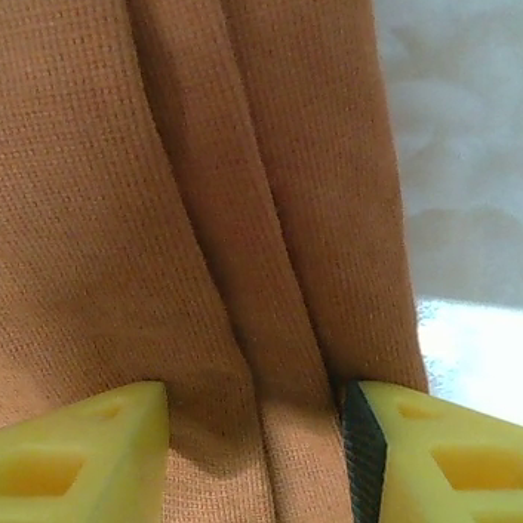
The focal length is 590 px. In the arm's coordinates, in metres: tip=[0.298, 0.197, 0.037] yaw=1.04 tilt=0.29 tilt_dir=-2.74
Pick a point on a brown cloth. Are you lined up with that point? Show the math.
Brown cloth: pixel (89, 156)
Going straight down, the gripper lands at: (268, 384)
Gap right in the picture ≈ -0.025 m
Gap up in the picture ≈ 0.041 m
Picture right, in the arm's axes = (cos(yaw), sin(yaw)) = (cos(1.04), sin(1.04)) = (0.506, 0.862)
Picture up, in the arm's axes = (-sin(yaw), cos(yaw)) = (-0.862, 0.506)
Move = gap right × picture right + gap up × picture up = -0.025 × (0.506, 0.862) + 0.041 × (-0.862, 0.506) = (-0.048, -0.001) m
Target = tip + move = (0.298, 0.197) + (-0.048, -0.001) = (0.250, 0.196) m
Distance to move = √((-0.048)² + (-0.001)²) = 0.048 m
Lined up (within 0.02 m)? 0.048 ≥ 0.02, so no
